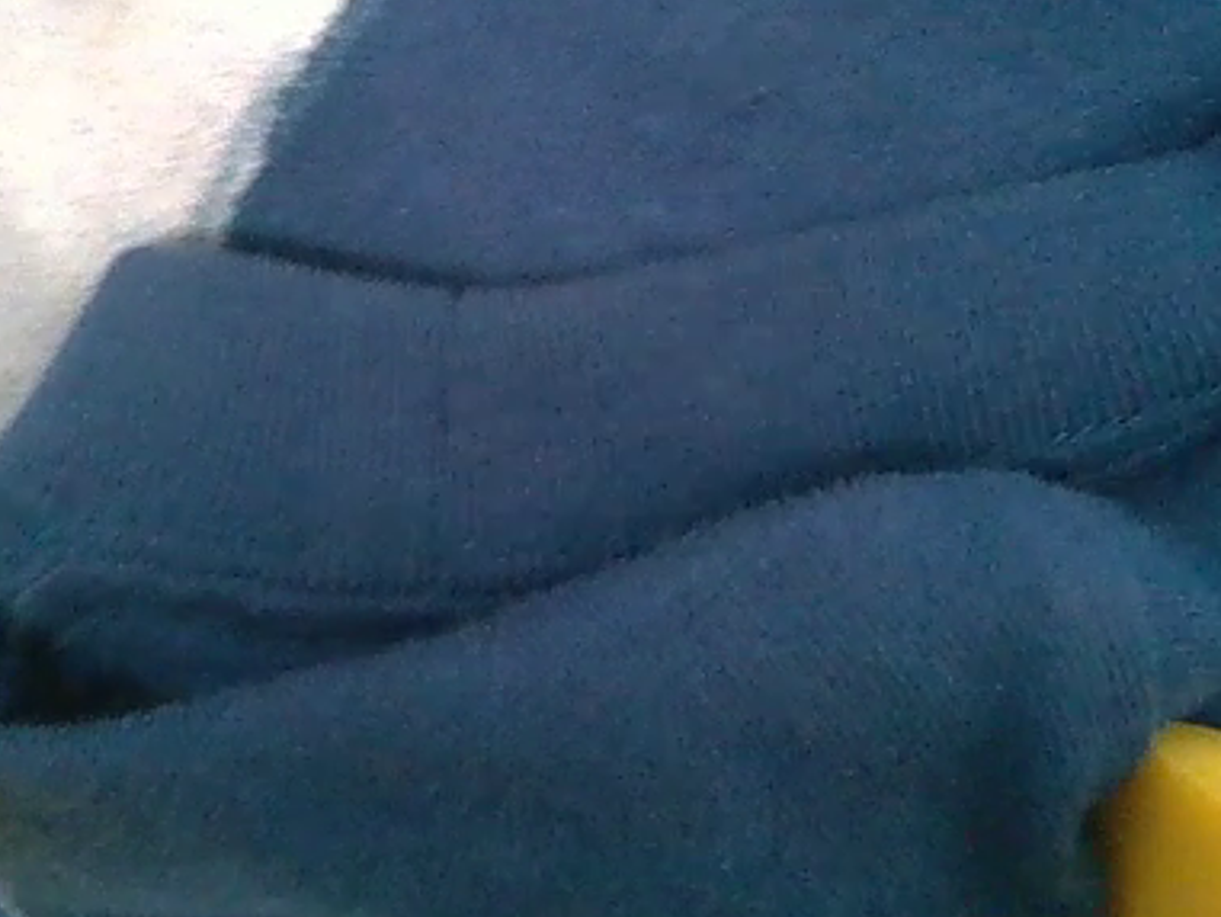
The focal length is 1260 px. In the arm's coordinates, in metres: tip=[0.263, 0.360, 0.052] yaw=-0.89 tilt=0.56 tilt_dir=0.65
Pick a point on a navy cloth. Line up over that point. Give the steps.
Navy cloth: pixel (857, 319)
Where the gripper would land: (508, 797)
Gap right in the image ≈ 0.028 m
Gap up in the image ≈ 0.036 m
Image right, in the arm's axes = (cos(yaw), sin(yaw)) = (cos(-0.89), sin(-0.89)) = (0.629, -0.777)
Image up, in the arm's axes = (-sin(yaw), cos(yaw)) = (0.777, 0.629)
Move = gap right * image right + gap up * image up = 0.028 * (0.629, -0.777) + 0.036 * (0.777, 0.629) = (0.046, 0.001) m
Goal = tip + move = (0.263, 0.360) + (0.046, 0.001) = (0.309, 0.361) m
Length of the move = sqrt(0.046^2 + 0.001^2) = 0.046 m
Lined up before the move (within 0.02 m)? 0.046 >= 0.02, so no
